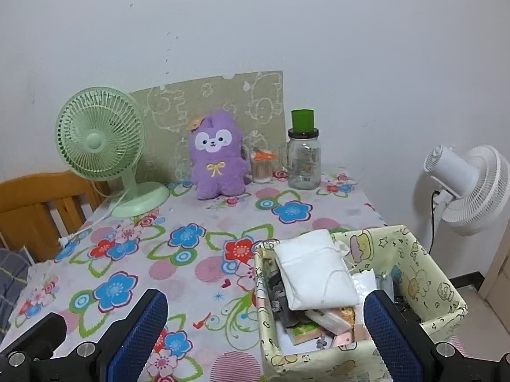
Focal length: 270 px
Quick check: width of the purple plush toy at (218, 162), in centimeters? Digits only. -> 12.5
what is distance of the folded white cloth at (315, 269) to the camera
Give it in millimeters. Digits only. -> 253
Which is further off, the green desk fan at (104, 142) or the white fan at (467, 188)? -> white fan
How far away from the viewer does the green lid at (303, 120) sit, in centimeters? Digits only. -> 57.2
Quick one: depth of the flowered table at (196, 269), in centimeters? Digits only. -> 42.9
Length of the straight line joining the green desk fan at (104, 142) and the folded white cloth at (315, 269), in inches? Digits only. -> 19.0
